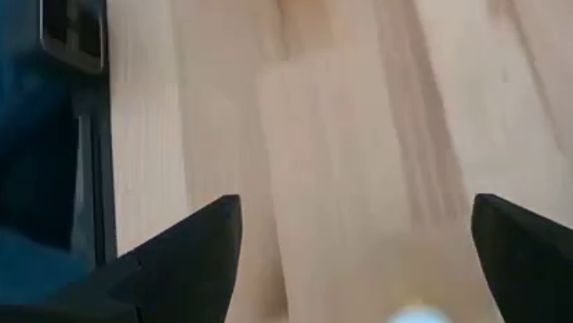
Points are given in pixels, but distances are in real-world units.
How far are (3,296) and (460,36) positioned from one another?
309mm

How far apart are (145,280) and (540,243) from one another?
2.61 inches

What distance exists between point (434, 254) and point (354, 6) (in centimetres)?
13.5

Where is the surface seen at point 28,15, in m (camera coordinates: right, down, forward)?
(-0.131, -0.074, 0.230)

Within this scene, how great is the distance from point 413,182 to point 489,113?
49 mm

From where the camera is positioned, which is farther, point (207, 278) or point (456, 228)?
point (456, 228)

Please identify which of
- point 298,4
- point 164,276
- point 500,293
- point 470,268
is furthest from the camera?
point 298,4

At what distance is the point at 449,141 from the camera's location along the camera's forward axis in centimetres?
21.1

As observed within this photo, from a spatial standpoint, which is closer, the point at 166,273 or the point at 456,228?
the point at 166,273

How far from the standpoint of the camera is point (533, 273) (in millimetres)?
80

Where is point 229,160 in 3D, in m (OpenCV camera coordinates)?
(-0.030, -0.001, 0.242)

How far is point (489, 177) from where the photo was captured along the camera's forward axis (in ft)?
0.667

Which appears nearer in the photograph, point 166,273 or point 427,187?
point 166,273

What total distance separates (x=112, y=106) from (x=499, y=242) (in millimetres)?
237

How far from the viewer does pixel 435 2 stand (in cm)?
22.4

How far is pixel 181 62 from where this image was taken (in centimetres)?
26.2

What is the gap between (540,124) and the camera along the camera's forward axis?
201 millimetres

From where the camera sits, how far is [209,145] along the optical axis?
9.74 inches

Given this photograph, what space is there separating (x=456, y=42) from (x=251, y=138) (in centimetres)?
11.7

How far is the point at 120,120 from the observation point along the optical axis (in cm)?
26.6

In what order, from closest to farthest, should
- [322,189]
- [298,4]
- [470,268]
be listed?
[470,268], [322,189], [298,4]

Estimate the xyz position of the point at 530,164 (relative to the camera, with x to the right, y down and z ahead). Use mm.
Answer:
(112, 2, 199)

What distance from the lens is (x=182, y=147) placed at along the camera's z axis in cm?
25.2
